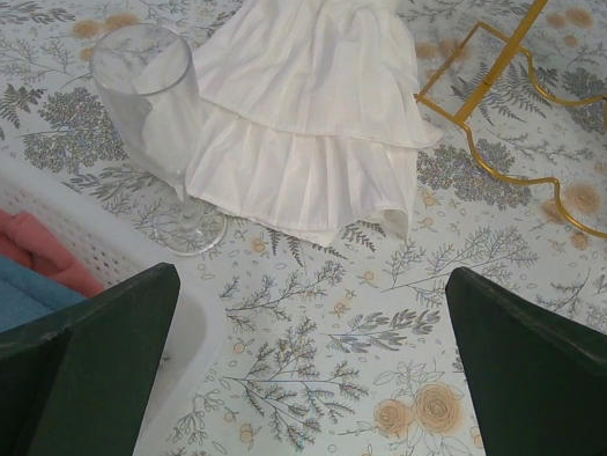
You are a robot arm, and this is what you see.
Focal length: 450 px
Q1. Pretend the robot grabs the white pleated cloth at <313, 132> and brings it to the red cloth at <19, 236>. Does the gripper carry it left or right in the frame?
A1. Left.

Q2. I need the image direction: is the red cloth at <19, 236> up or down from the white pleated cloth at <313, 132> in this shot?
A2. Down.

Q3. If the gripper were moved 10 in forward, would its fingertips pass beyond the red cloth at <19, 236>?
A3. Yes.

